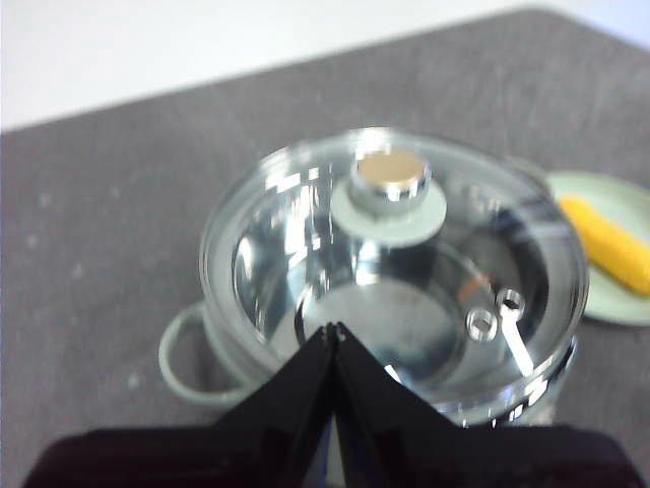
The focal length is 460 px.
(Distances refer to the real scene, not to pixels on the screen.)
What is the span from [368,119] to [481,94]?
17.9 centimetres

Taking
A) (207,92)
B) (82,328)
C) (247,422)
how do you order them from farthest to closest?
(207,92) > (82,328) > (247,422)

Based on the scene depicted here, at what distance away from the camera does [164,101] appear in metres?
0.69

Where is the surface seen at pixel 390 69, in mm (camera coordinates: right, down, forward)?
(92, -279, 738)

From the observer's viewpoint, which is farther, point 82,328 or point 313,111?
point 313,111

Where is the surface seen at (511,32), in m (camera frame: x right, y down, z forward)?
(0.316, -0.377, 0.821)

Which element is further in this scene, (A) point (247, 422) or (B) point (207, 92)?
(B) point (207, 92)

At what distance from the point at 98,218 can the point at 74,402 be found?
0.22m

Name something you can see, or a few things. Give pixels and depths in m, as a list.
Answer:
- lid (406, 296): 0.354 m

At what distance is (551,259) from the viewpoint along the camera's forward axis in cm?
30.0

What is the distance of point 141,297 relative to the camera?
0.44 meters

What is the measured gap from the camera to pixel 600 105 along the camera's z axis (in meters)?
0.65

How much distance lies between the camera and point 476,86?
690 millimetres

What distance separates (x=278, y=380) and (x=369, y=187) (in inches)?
6.70

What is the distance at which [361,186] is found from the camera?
0.26m

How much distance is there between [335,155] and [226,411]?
0.670 feet

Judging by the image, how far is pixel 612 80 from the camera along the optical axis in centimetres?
69.3

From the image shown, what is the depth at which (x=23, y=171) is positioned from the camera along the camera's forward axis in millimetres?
582
